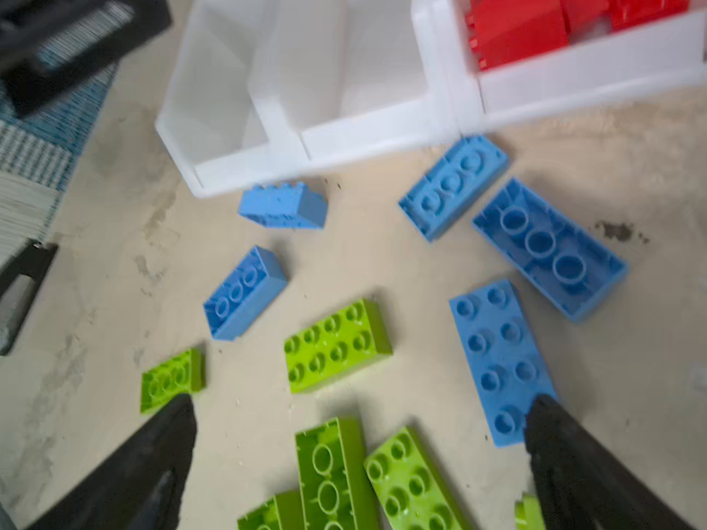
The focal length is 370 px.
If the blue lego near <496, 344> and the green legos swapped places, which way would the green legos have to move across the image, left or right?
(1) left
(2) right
(2) right
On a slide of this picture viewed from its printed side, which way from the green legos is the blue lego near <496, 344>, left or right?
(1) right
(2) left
(1) right
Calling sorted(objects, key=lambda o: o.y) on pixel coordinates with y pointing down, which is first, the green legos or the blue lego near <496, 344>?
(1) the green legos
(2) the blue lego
(2) the blue lego
